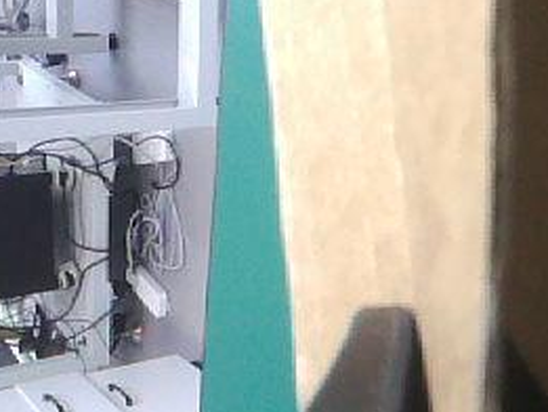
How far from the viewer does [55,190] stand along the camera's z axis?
104.70 inches

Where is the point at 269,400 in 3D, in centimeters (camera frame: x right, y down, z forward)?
(-0.1, 10.2, 56.9)

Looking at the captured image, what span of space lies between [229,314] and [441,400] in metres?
0.503

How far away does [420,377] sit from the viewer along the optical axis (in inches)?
4.13

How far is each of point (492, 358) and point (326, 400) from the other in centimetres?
1.7

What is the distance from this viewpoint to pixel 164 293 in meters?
2.619

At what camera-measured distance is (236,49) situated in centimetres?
56.1

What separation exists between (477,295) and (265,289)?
1.516 feet

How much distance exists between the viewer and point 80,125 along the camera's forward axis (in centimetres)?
197.3

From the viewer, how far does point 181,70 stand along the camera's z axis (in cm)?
210.3

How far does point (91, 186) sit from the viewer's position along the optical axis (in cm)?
263.0

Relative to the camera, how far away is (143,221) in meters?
2.632

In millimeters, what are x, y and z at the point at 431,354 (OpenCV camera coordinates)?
(16, 15, 106)

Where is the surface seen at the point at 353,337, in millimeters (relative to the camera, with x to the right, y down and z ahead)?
(8, 13, 108)

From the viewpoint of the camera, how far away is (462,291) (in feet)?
0.331
